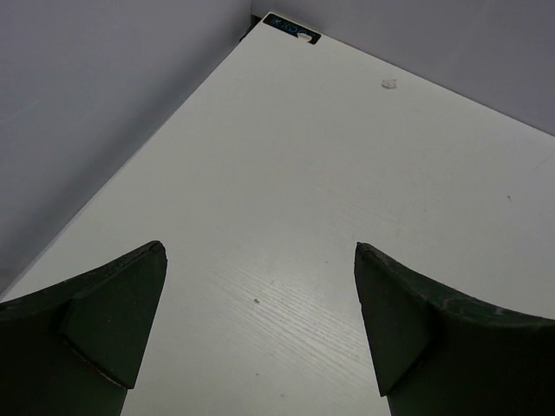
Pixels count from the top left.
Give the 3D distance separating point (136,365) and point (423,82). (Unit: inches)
~25.2 in
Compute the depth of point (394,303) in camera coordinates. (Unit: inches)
~3.9 in
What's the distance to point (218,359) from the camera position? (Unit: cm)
~37.3 cm
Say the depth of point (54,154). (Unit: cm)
~40.9 cm
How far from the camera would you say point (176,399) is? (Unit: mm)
~353 mm
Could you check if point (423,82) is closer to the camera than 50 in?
Yes
